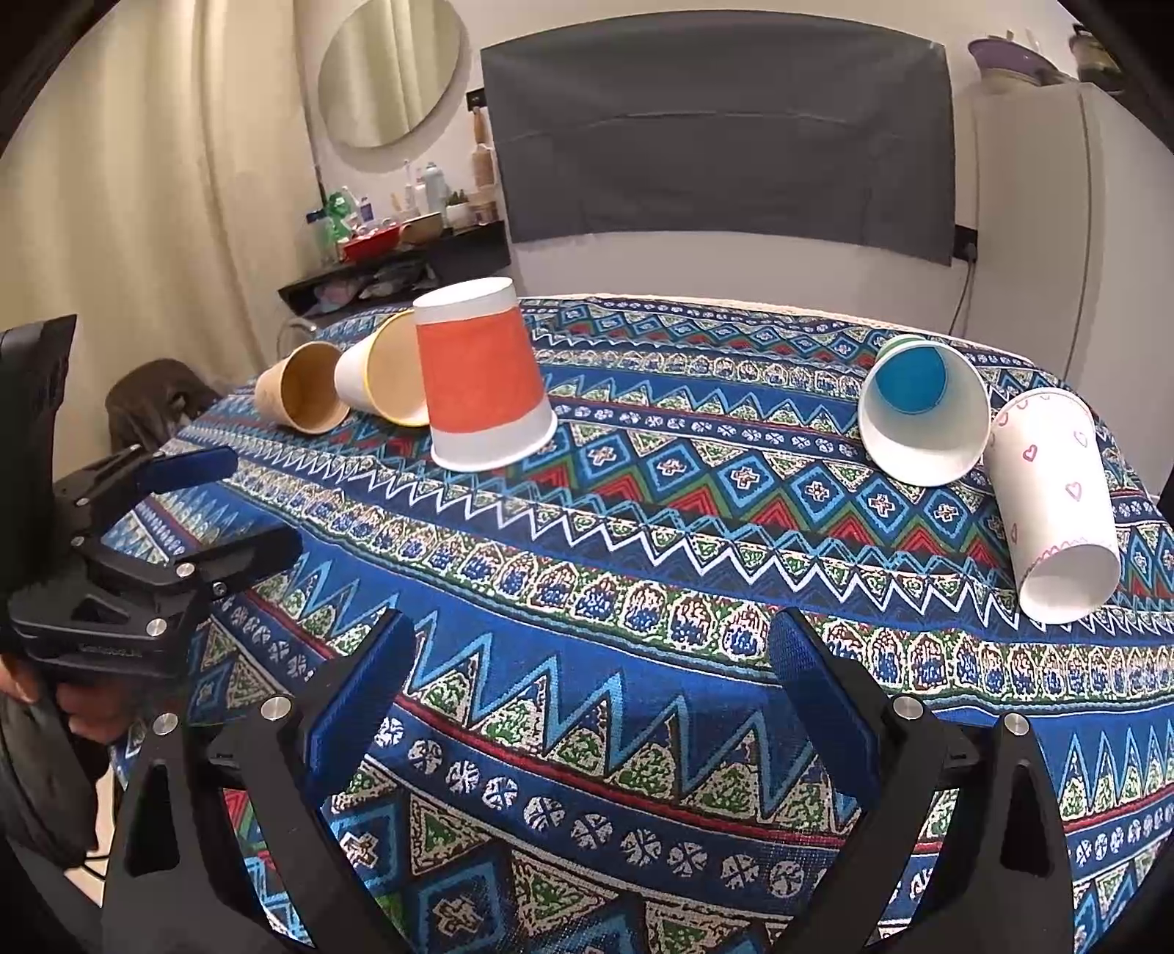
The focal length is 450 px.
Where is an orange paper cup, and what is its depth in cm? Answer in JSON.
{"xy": [491, 415], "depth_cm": 22.4}
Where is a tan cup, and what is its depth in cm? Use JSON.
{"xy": [295, 395], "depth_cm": 29.4}
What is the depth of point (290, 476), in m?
0.260
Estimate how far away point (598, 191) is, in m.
0.938
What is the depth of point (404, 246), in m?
0.912
